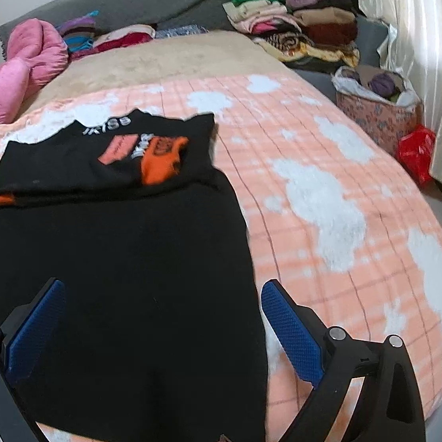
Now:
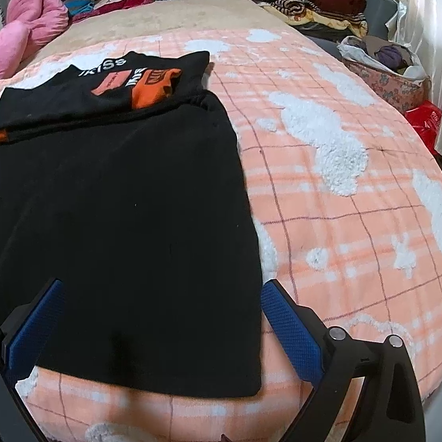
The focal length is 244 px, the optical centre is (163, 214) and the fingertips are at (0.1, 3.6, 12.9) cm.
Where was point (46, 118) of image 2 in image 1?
[55, 189]
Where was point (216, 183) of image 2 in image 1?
[228, 278]
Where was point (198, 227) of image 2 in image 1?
[213, 322]
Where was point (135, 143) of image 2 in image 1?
[149, 230]
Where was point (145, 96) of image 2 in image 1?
[154, 171]
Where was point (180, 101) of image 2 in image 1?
[190, 180]
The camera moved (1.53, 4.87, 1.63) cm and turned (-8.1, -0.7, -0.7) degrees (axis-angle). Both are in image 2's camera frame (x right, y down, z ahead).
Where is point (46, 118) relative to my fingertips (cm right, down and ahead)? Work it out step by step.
Match in image 1: (55, 189)
Lens distortion: too large to triangulate
Depth ≈ 27.5 cm
Right of the camera ≈ -15.3 cm
Down from the camera ≈ -12.5 cm
From the fingertips = (right, down, depth) - fingertips = (-15.3, -12.5, 27.5) - (0.1, 3.6, 12.9) = (-15.4, -16.1, 14.6) cm
Would closing now pinch that exact spot? no
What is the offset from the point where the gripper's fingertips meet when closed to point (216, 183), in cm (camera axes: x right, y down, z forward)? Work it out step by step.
Match in image 1: (228, 278)
Lens distortion: too large to triangulate
Depth ≈ 17.6 cm
Right of the camera = (x - centre x) × depth / focal length = (216 - 163) × 17.6 / 244 = 3.8 cm
Down from the camera = (y - centre y) × depth / focal length = (183 - 214) × 17.6 / 244 = -2.2 cm
From the fingertips = (right, down, depth) - fingertips = (3.8, -2.2, 17.6) - (0.1, 3.6, 12.9) = (3.7, -5.8, 4.7) cm
Would closing now pinch that exact spot? no
